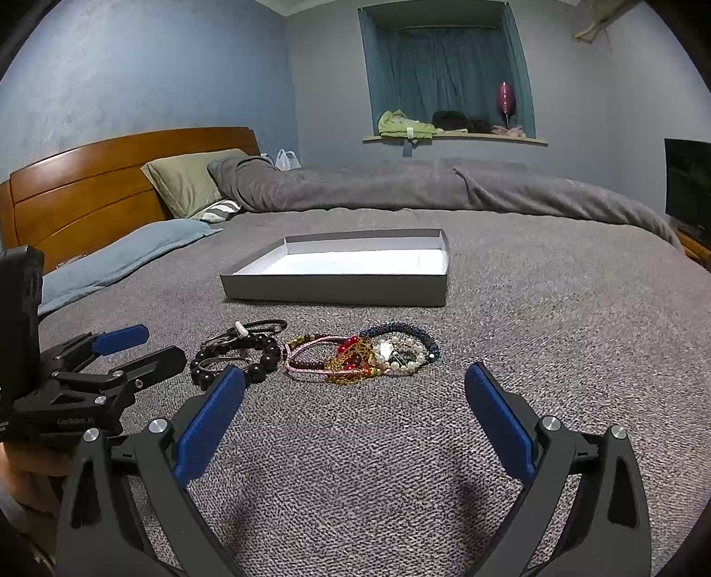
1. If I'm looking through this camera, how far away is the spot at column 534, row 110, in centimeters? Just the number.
157.5
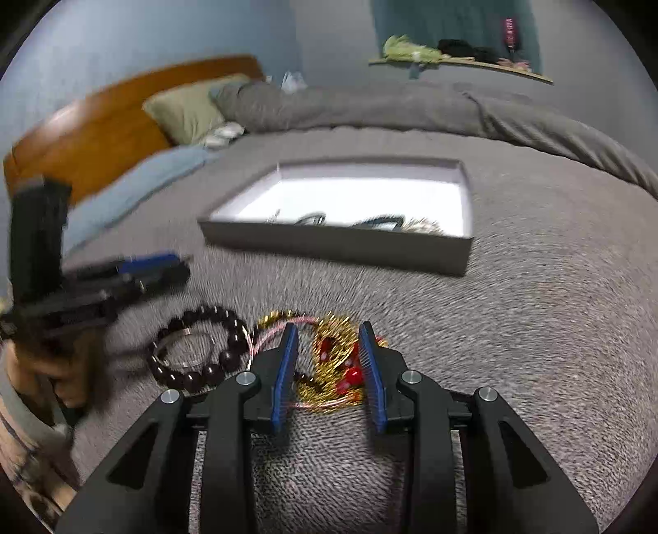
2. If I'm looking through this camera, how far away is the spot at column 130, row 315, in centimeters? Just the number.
19.6
